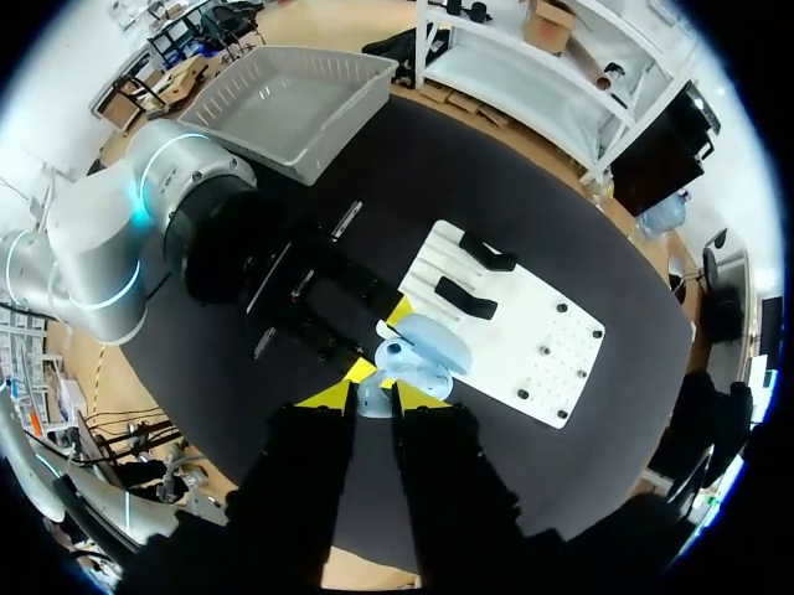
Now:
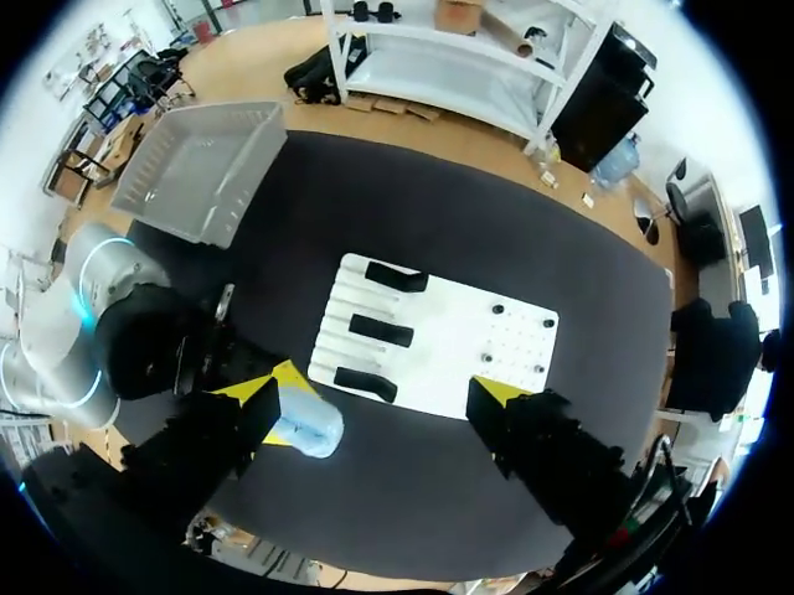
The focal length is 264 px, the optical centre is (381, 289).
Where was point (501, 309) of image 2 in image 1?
[565, 308]
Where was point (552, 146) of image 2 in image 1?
[608, 182]
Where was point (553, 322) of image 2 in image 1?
[601, 335]
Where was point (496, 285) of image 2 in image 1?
[561, 287]
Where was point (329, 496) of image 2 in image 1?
[354, 465]
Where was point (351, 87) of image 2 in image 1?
[428, 75]
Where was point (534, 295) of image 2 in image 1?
[589, 305]
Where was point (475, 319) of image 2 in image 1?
[542, 311]
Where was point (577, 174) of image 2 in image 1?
[625, 215]
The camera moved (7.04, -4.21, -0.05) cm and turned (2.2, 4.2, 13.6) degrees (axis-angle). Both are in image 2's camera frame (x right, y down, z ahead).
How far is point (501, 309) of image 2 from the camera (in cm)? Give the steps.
Match in image 1: (565, 308)
Lens distortion: too large to triangulate
Depth: about 29.3 cm
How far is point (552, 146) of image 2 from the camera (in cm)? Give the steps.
Match in image 1: (608, 182)
Lens distortion: too large to triangulate
Depth: about 106.7 cm
